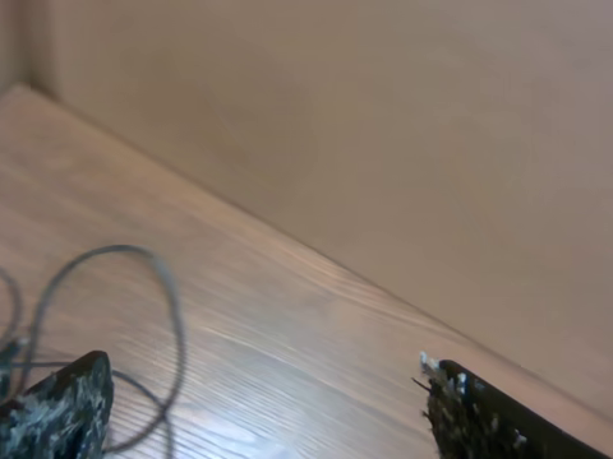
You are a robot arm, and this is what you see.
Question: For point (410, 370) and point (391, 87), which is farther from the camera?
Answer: It's point (410, 370).

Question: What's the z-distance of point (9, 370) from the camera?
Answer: I'd say 38.6 cm.

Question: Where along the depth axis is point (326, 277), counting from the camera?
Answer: About 59.5 cm from the camera.

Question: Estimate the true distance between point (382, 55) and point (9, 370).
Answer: 45.8 cm

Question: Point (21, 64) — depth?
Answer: It's about 49.7 cm away.

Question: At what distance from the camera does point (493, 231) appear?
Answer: About 46.5 cm.

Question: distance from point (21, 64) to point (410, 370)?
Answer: Estimated: 65.6 cm.

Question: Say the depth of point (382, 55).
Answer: 35.1 cm from the camera.

